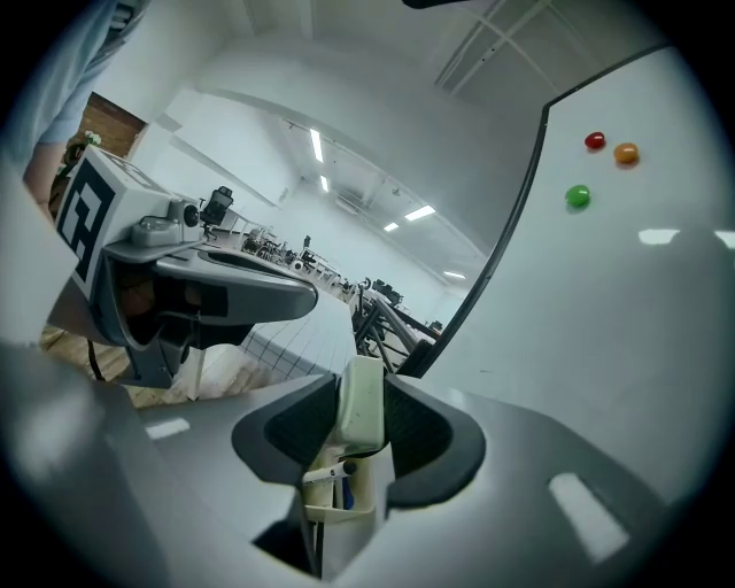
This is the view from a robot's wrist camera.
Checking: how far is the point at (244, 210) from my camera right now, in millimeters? About 4123 millimeters
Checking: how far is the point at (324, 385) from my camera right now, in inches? About 3.4 inches
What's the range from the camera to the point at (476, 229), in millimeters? About 1612 millimeters
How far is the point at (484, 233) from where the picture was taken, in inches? About 64.0 inches
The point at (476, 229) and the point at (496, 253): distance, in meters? About 1.846 meters
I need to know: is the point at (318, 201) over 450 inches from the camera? Nope
